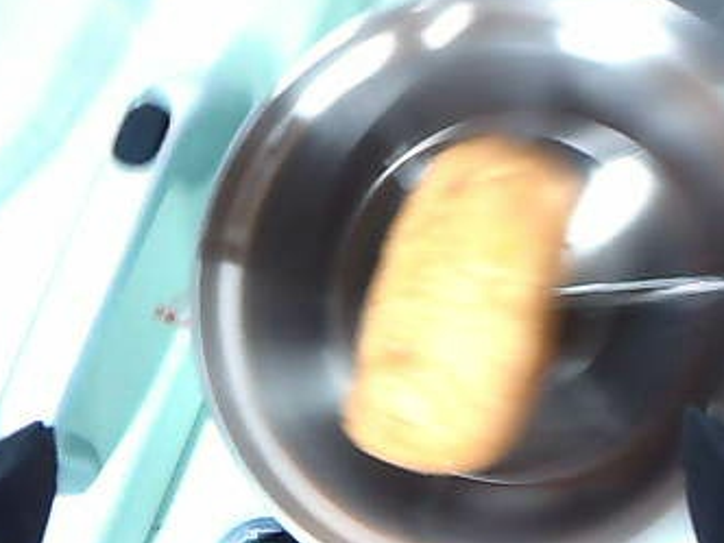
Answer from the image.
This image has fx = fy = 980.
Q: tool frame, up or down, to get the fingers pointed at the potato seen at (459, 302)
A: Down
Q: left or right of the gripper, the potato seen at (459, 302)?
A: Right
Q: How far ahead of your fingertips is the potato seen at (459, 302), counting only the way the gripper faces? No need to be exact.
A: 0.12 metres
